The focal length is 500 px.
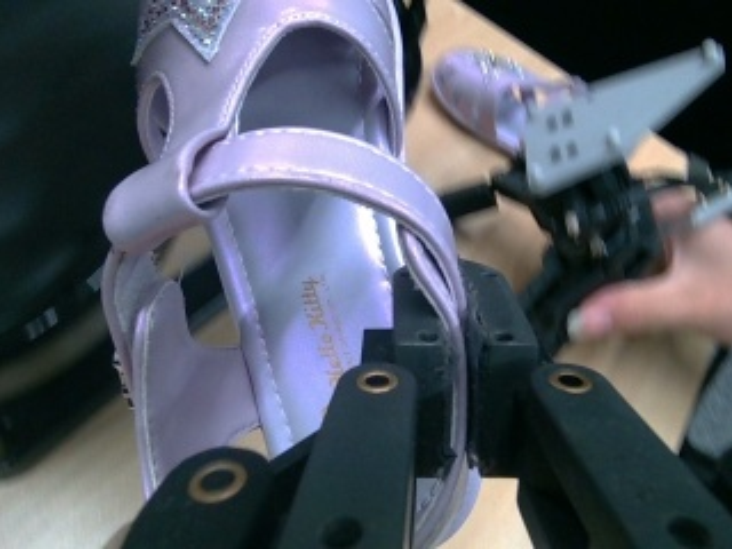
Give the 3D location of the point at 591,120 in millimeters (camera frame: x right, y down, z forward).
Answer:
(105, -72, 226)

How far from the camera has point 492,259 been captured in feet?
1.100

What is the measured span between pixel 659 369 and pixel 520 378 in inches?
11.70

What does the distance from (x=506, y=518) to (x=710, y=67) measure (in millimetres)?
231

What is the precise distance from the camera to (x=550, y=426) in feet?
0.213

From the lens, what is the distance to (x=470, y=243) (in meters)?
0.338

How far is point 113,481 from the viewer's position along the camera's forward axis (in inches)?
8.76

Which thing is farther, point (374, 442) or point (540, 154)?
point (540, 154)

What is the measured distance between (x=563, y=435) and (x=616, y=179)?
0.202 m

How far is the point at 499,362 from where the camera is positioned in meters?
0.077

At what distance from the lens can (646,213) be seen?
0.234m

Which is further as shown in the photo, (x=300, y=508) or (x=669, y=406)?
(x=669, y=406)

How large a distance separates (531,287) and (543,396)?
0.203 m

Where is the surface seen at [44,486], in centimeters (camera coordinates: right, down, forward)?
(-13.6, 9.0, 21.7)

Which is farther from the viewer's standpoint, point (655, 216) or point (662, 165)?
point (662, 165)

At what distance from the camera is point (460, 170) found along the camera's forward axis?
37.8 cm

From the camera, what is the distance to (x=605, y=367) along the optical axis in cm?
30.8
